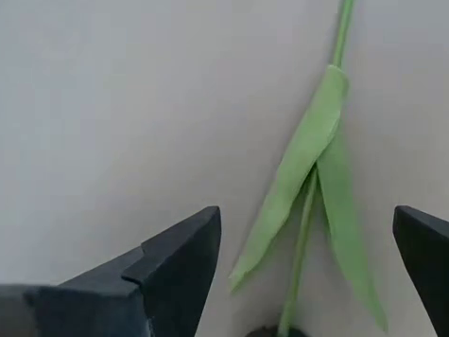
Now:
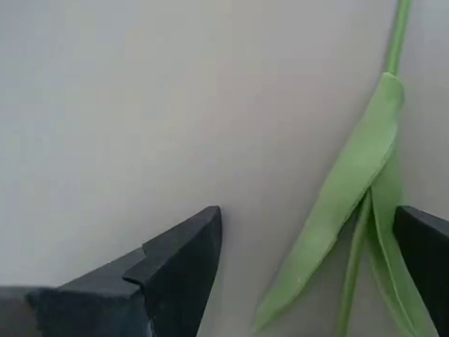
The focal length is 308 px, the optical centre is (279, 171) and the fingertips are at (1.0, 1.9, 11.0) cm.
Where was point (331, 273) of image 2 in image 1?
[284, 236]
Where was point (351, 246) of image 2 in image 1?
[302, 215]
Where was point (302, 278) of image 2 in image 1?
[263, 246]
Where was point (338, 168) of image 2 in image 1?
[292, 148]
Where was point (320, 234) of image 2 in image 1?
[279, 208]
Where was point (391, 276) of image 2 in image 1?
[336, 239]
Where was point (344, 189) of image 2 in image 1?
[297, 170]
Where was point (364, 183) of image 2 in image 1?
[311, 159]
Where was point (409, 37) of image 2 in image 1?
[351, 34]
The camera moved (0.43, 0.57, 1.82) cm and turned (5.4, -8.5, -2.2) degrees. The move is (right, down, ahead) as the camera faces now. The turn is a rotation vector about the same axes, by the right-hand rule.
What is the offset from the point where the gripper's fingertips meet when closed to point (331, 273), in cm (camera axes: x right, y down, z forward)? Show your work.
In image 1: (284, 236)
Lens distortion: small
Corrected for the turn = (284, 236) rotated by (-5.4, 8.5, 2.2) degrees = (328, 269)
Shift in y = 269 − 273 = -4 px, too small to triangulate
Estimated depth ≈ 10.7 cm
Right of the camera = (x − centre x) × depth ÷ focal length = (331 − 279) × 10.7 ÷ 308 = 1.8 cm
Down from the camera = (y − centre y) × depth ÷ focal length = (273 − 171) × 10.7 ÷ 308 = 3.5 cm
From the fingertips = (right, down, depth) − fingertips = (1.8, 3.5, 10.7) − (1.0, 1.9, 11.0) = (0.8, 1.6, -0.3) cm
If I closed now, would that point be between the fingertips? maybe
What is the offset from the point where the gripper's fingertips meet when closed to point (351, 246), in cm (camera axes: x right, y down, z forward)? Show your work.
In image 1: (302, 215)
Lens distortion: small
Corrected for the turn = (302, 215) rotated by (-5.4, 8.5, 2.2) degrees = (347, 248)
Shift in x = 347 − 351 = -4 px, too small to triangulate
Estimated depth ≈ 10.9 cm
Right of the camera = (x − centre x) × depth ÷ focal length = (351 − 279) × 10.9 ÷ 308 = 2.5 cm
Down from the camera = (y − centre y) × depth ÷ focal length = (246 − 171) × 10.9 ÷ 308 = 2.7 cm
From the fingertips = (right, down, depth) − fingertips = (2.5, 2.7, 10.9) − (1.0, 1.9, 11.0) = (1.5, 0.8, -0.1) cm
If I closed now, would that point be between the fingertips? yes
